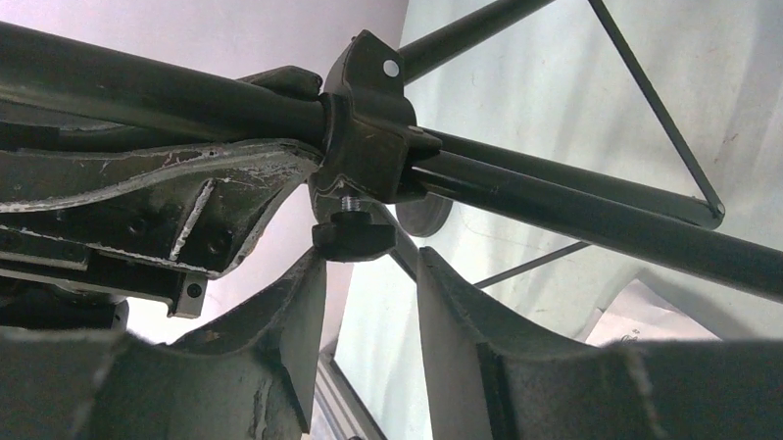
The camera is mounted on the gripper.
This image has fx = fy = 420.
The side-to-side move that centers the gripper on the clamp knob at pixel <352, 236> is 0.6 centimeters left.
Measured from the camera, the collar at pixel <368, 131> is 12.1 centimeters away.
